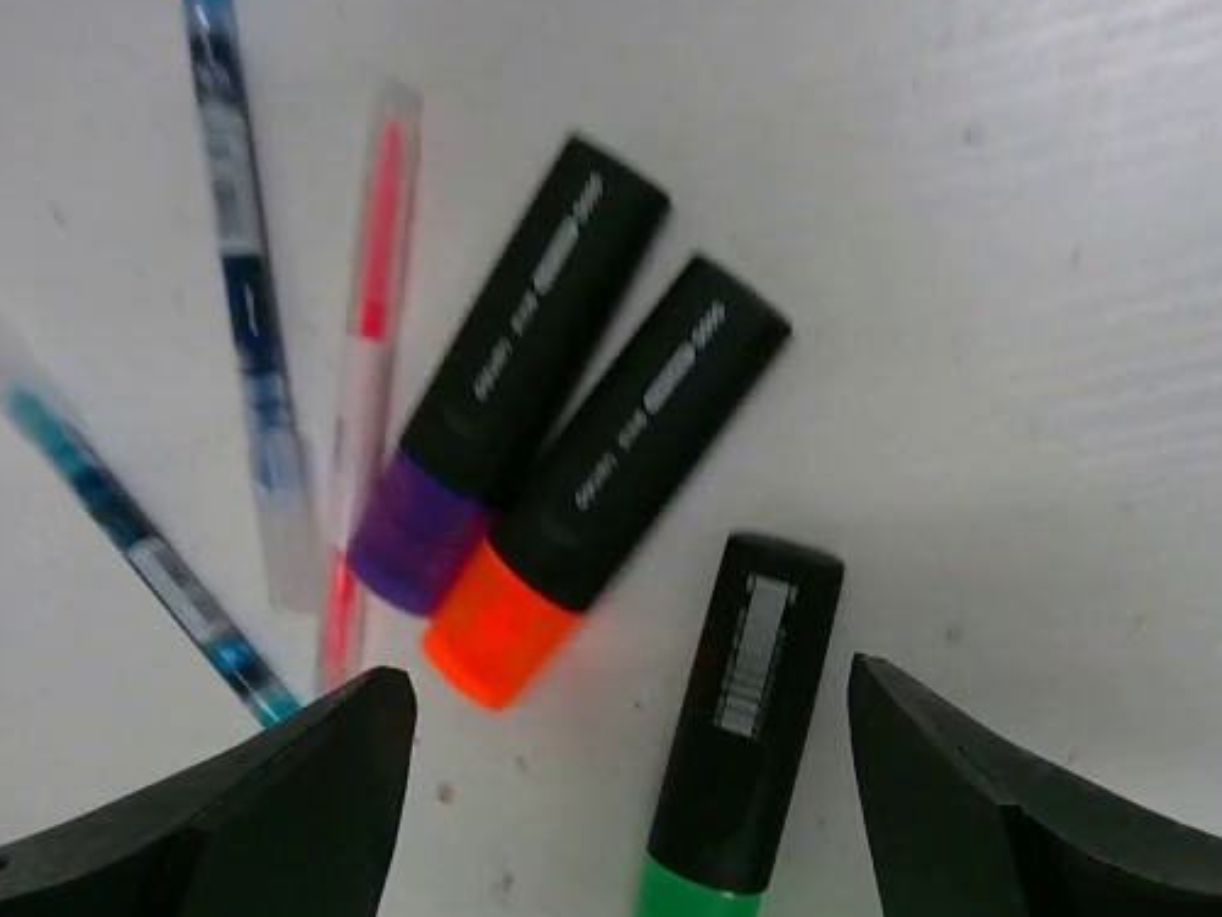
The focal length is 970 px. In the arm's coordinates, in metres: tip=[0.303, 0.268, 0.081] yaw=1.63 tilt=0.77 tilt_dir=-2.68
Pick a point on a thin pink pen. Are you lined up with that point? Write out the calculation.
Thin pink pen: at (396, 135)
Where the gripper would land if lowered vertically: (721, 614)
Gap right in the picture ≈ -0.073 m
Gap up in the picture ≈ 0.099 m
Picture right, in the arm's axes = (cos(yaw), sin(yaw)) = (cos(1.63), sin(1.63)) = (-0.059, 0.998)
Picture up, in the arm's axes = (-sin(yaw), cos(yaw)) = (-0.998, -0.059)
Move = gap right * picture right + gap up * picture up = -0.073 * (-0.059, 0.998) + 0.099 * (-0.998, -0.059) = (-0.094, -0.079) m
Goal = tip + move = (0.303, 0.268) + (-0.094, -0.079) = (0.209, 0.189) m
Length of the move = sqrt((-0.094)^2 + (-0.079)^2) = 0.123 m
Lined up (within 0.02 m)? 0.123 >= 0.02, so no
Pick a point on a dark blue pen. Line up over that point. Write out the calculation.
Dark blue pen: at (286, 525)
Where the gripper would land if lowered vertically: (721, 614)
Gap right in the picture ≈ -0.115 m
Gap up in the picture ≈ 0.012 m
Picture right, in the arm's axes = (cos(yaw), sin(yaw)) = (cos(1.63), sin(1.63)) = (-0.059, 0.998)
Picture up, in the arm's axes = (-sin(yaw), cos(yaw)) = (-0.998, -0.059)
Move = gap right * picture right + gap up * picture up = -0.115 * (-0.059, 0.998) + 0.012 * (-0.998, -0.059) = (-0.005, -0.115) m
Goal = tip + move = (0.303, 0.268) + (-0.005, -0.115) = (0.298, 0.153) m
Length of the move = sqrt((-0.005)^2 + (-0.115)^2) = 0.115 m
Lined up before moving (within 0.02 m)? 0.115 >= 0.02, so no
